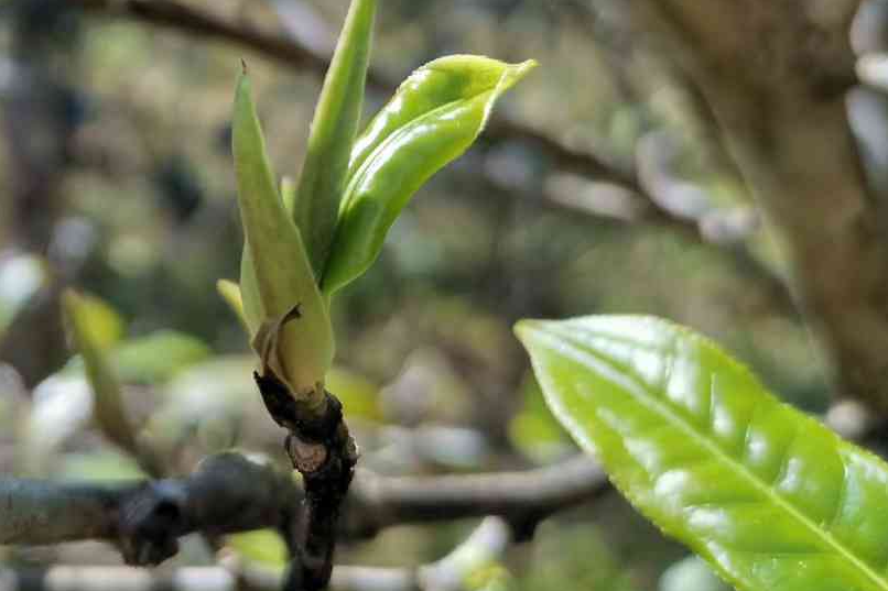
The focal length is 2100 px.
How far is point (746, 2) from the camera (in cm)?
29.0
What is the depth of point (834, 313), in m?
0.32
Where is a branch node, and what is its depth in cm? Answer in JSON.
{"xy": [317, 479], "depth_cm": 21.5}
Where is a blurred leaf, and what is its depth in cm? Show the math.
Position in the image: (99, 364)
Edge pixels: (74, 289), (125, 450)
Span in the image = sqrt((125 - 74)**2 + (450 - 289)**2) = 169 px
Actual span ~ 2.2 cm
Depth = focal length * actual span / span in the image = 2100 * 2.2 / 169 = 27.3 cm
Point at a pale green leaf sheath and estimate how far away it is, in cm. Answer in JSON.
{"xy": [338, 112], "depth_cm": 20.4}
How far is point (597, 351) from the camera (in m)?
0.21
